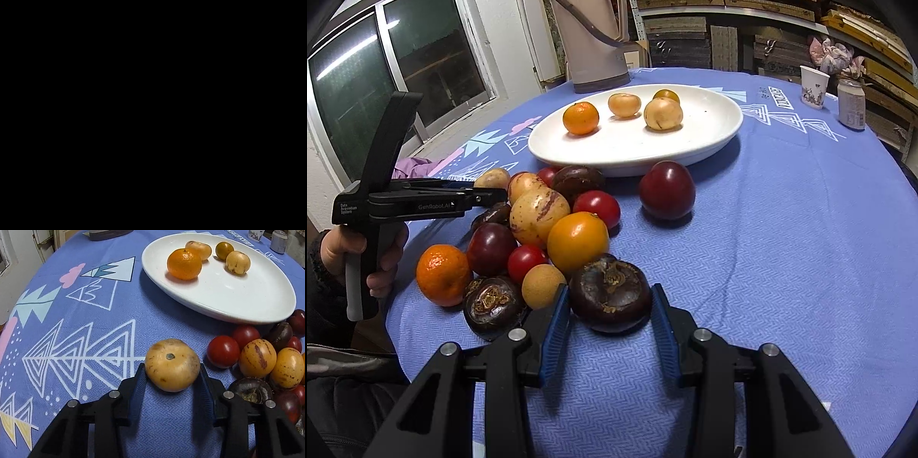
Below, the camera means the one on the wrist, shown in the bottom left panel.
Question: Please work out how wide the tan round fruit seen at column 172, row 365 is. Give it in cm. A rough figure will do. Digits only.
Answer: 4

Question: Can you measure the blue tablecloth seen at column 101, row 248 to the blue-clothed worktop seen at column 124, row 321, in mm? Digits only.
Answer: 277

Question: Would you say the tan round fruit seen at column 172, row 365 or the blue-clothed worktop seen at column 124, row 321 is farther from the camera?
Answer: blue-clothed worktop

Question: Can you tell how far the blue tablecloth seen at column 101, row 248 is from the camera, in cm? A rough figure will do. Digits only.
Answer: 30

